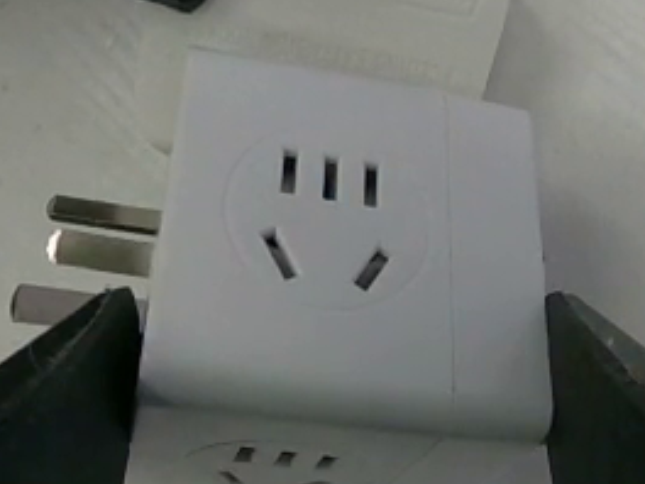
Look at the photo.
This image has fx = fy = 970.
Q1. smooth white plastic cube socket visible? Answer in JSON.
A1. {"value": true}

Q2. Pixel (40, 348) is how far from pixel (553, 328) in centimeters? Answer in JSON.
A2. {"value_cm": 7.0}

